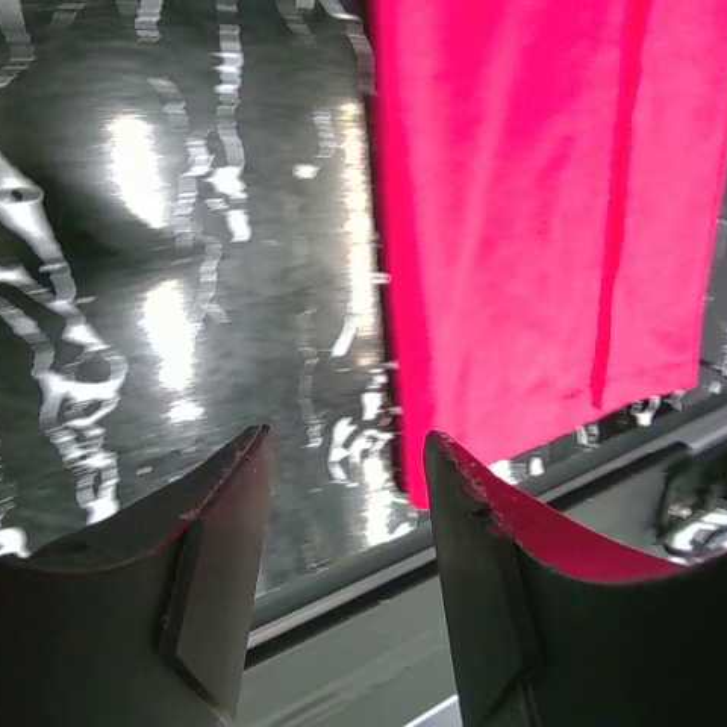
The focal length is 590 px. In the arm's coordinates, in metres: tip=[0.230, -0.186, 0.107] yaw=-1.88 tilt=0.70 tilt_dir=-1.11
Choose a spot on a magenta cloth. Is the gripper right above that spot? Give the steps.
Magenta cloth: pixel (553, 135)
Going straight down, the gripper lands at: (216, 332)
Offset right in the picture ~ 0.164 m
Offset up in the picture ~ 0.072 m
Picture right, in the arm's axes = (cos(yaw), sin(yaw)) = (cos(-1.88), sin(-1.88)) = (-0.304, -0.953)
Picture up, in the arm's axes = (-sin(yaw), cos(yaw)) = (0.953, -0.304)
Move = offset right * picture right + offset up * picture up = 0.164 * (-0.304, -0.953) + 0.072 * (0.953, -0.304) = (0.019, -0.178) m
New position = tip + move = (0.230, -0.186) + (0.019, -0.178) = (0.249, -0.364) m
Distance to move = sqrt(0.019**2 + (-0.178)**2) = 0.179 m
Lined up (within 0.02 m)? 0.179 >= 0.02, so no
